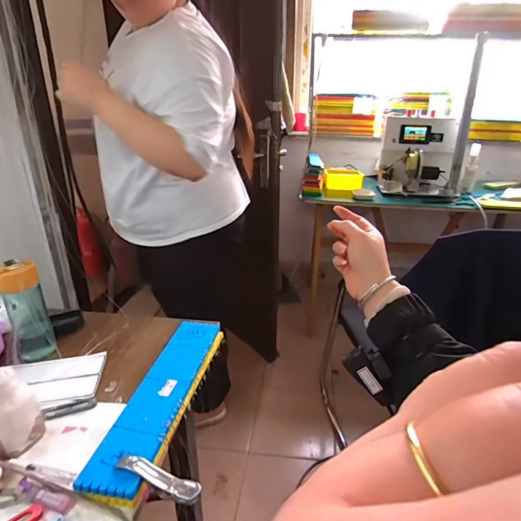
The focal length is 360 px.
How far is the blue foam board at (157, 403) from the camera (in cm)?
60.6
